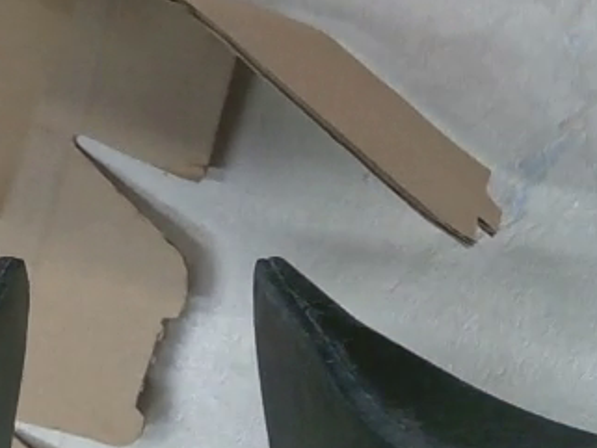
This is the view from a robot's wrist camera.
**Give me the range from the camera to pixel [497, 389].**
8.0 inches

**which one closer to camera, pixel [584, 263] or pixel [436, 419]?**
Pixel [436, 419]

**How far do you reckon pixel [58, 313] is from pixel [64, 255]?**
0.7 inches

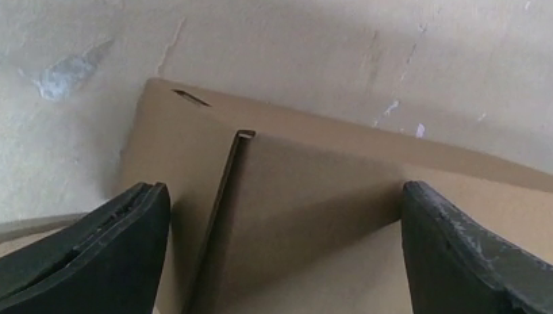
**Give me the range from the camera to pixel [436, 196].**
5.1 inches

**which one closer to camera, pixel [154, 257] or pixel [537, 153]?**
Pixel [154, 257]

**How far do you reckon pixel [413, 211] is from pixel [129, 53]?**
4.7 inches

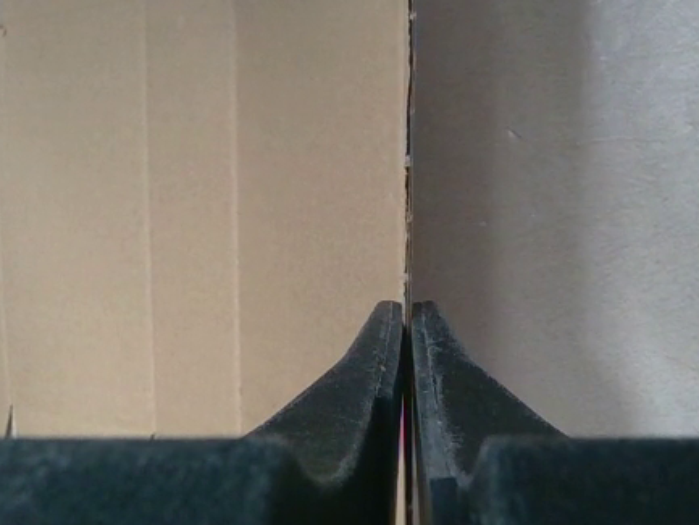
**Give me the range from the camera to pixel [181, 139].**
10.0 inches

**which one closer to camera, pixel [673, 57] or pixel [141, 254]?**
Pixel [673, 57]

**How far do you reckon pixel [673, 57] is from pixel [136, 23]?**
7.5 inches

